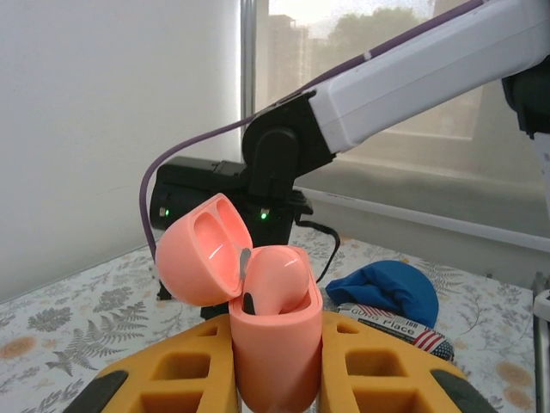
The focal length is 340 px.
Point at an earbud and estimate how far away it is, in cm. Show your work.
Pixel: (276, 284)
Endpoints: (244, 280), (308, 280)
Size in pixels = 308 - 244 = 64 px
Physical size ≈ 1.5 cm
Distance = focal length · physical size / size in pixels = 340 · 1.5 / 64 = 8.0 cm
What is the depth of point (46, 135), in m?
0.598
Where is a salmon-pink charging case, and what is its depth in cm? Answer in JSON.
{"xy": [276, 346], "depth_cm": 7.0}
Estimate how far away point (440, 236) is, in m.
0.800
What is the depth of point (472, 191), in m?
0.742
